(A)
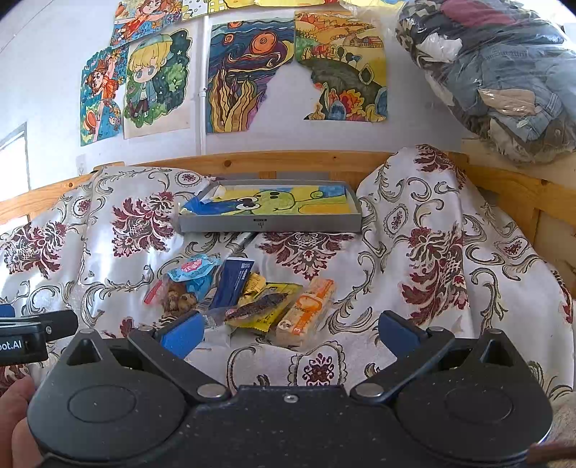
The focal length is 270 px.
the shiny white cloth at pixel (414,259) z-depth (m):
0.350
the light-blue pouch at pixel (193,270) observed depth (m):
0.392
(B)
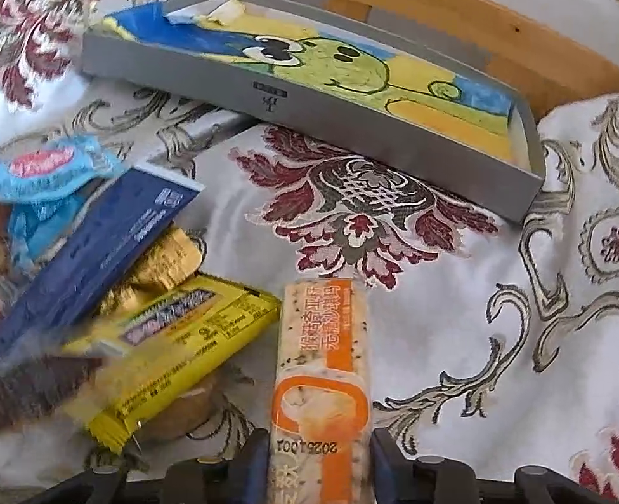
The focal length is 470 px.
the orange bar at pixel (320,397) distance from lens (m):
0.141
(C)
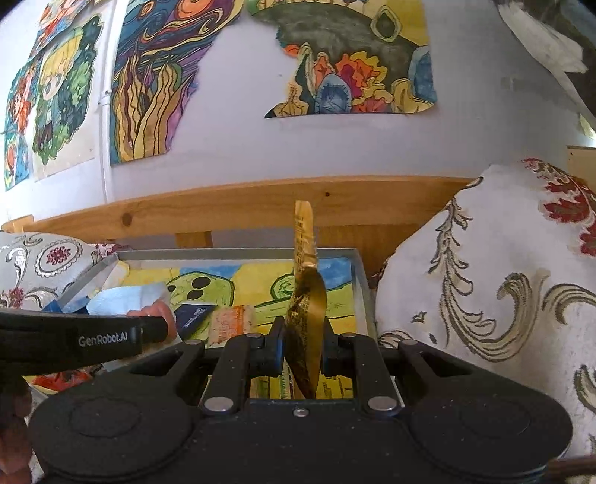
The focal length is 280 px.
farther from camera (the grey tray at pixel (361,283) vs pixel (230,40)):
pixel (230,40)
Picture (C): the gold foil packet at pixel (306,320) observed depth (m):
0.098
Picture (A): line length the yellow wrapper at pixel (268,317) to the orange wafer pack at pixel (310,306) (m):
0.052
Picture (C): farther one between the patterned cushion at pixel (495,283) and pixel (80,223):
pixel (80,223)
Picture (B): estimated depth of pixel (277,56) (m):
0.420
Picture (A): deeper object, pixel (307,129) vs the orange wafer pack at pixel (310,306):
pixel (307,129)
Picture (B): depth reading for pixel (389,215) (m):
0.262
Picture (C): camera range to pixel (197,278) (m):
0.328
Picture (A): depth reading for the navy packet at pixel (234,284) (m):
0.366
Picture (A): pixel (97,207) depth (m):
0.444
